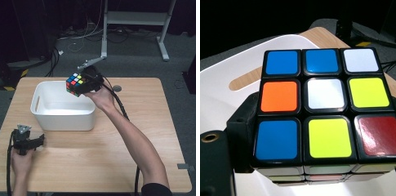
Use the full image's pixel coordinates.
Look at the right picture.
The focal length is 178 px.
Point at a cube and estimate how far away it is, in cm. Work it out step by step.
Position in the image: (325, 106)
Opposite edges: (255, 119), (395, 111)
Span in the image = √((395 - 255)² + (119 - 111)²) = 140 px
Physical span ≈ 6.0 cm
Distance from the camera = focal length · physical span / span in the image = 178 · 6.0 / 140 = 7.6 cm
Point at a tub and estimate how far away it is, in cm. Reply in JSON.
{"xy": [215, 94], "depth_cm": 26.8}
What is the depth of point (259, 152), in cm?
6.8
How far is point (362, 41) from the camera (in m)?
1.421
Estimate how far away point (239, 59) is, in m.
0.257
